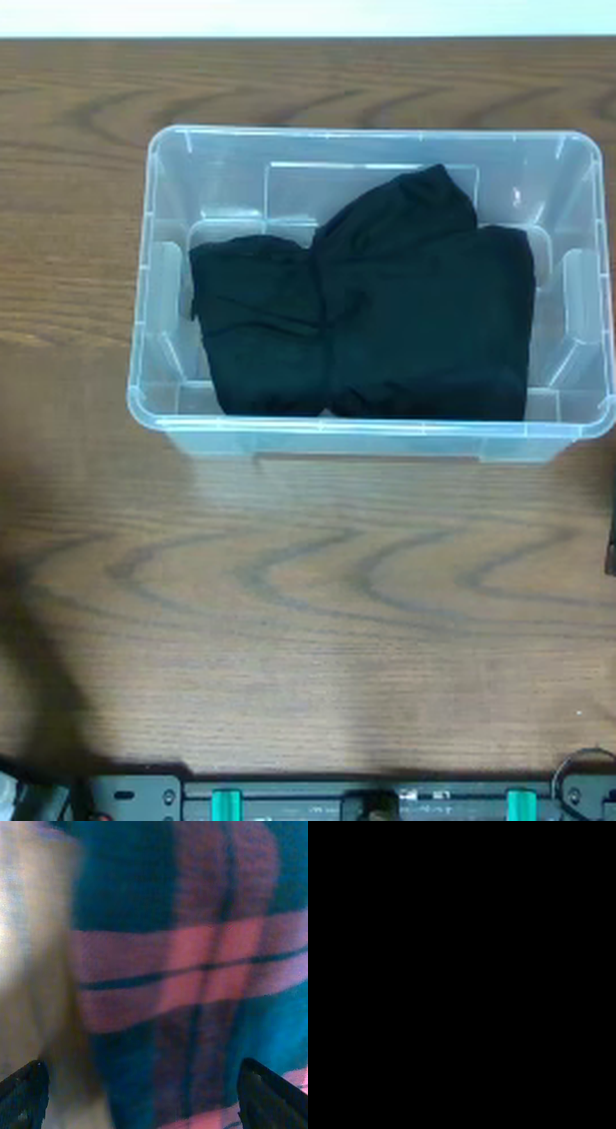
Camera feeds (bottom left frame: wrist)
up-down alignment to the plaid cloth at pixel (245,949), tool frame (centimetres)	4.2 up
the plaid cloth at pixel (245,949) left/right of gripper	right
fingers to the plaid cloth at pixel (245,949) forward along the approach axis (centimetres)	1.0
